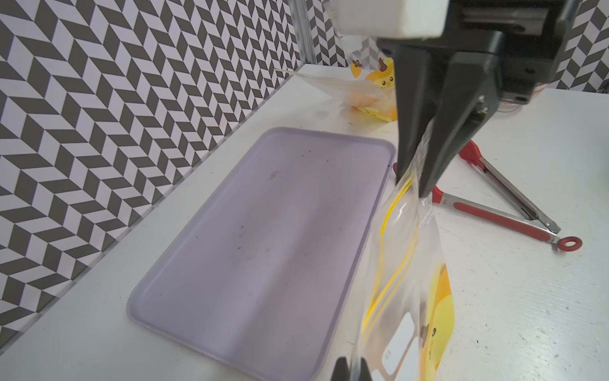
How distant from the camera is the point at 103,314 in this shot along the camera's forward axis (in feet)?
1.172

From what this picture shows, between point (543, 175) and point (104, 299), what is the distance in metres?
0.643

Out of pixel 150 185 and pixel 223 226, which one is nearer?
pixel 223 226

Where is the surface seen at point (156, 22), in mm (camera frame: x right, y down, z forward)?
(-246, -263, 491)

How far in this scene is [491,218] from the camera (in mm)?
310

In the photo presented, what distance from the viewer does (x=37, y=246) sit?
40.5cm

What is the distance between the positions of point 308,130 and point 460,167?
285mm

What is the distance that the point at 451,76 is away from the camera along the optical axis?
14.6 cm

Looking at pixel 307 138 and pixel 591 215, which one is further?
pixel 307 138

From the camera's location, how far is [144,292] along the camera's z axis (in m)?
0.364

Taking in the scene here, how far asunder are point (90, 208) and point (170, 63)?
0.897 ft

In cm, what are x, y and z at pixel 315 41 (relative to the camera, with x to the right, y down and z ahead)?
(3.9, -40.6, 78.9)

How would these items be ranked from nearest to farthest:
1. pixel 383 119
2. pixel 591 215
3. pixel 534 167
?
pixel 591 215 → pixel 534 167 → pixel 383 119

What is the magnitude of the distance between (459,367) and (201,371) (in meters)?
0.269

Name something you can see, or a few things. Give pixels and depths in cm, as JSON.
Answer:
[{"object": "smooth lavender tray", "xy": [262, 251], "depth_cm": 36.0}]

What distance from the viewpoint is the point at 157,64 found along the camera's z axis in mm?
501

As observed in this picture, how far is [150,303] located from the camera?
351 millimetres

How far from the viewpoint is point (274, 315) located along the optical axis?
0.296 metres
